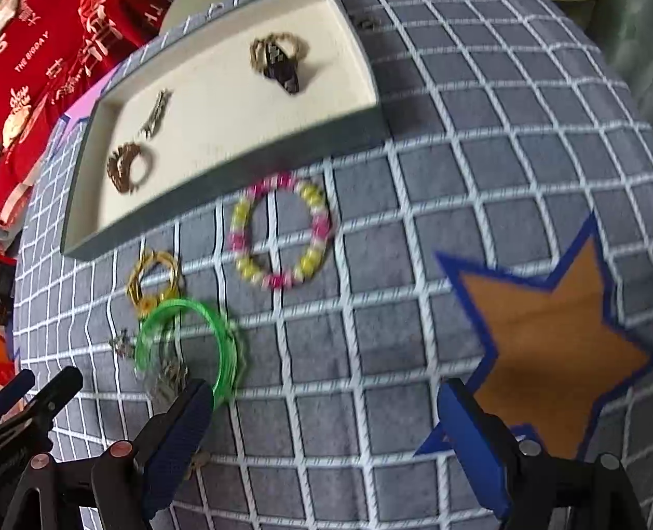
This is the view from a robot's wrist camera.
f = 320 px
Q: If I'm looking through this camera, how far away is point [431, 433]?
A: Around 13.7 centimetres
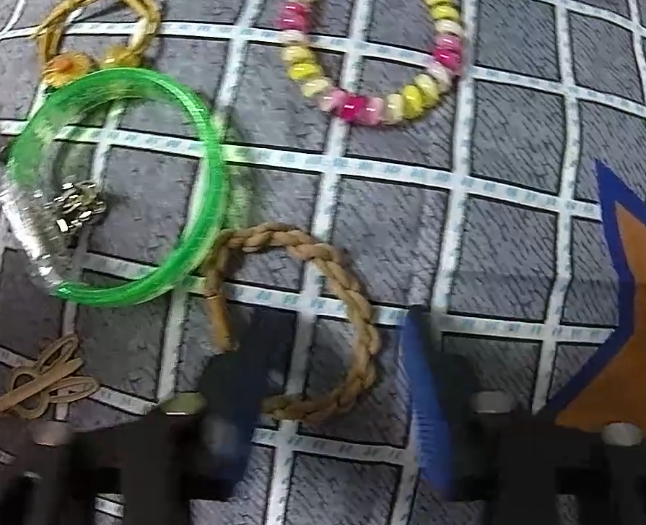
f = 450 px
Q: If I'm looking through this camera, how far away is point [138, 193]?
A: Around 12.5 centimetres
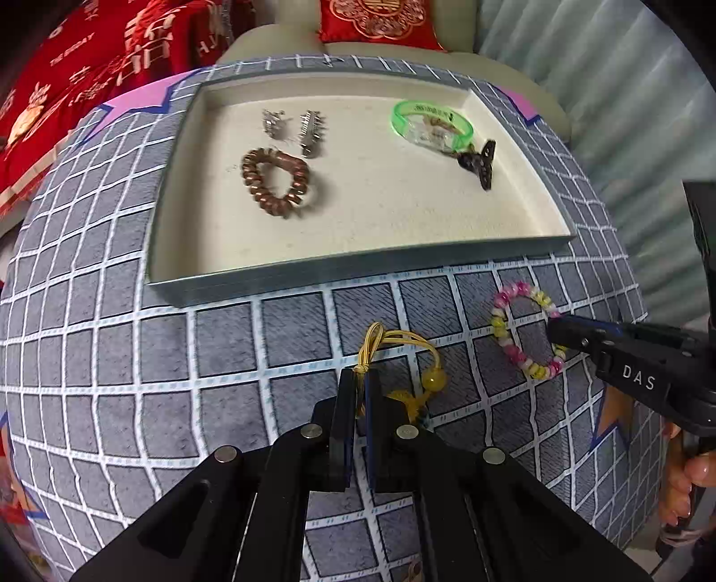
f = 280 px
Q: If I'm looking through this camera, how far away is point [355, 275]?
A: Around 15.0 centimetres
